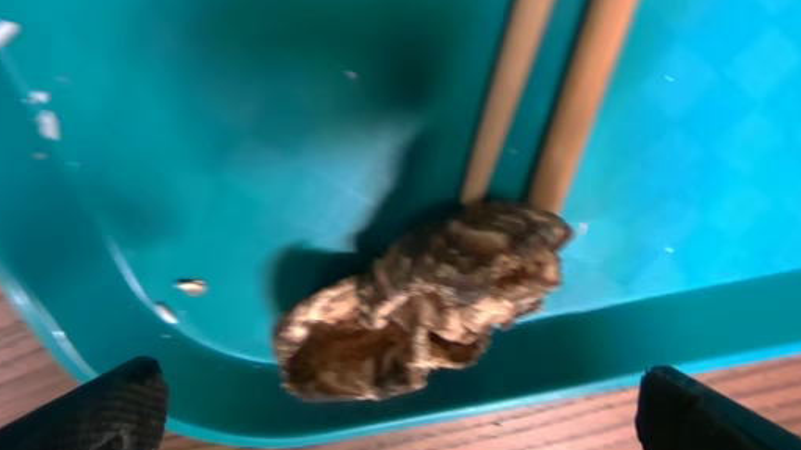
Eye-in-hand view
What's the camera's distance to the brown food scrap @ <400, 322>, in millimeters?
about 107 mm
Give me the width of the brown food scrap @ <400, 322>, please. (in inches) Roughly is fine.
about 1 in
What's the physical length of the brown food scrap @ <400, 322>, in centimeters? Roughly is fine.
about 7 cm
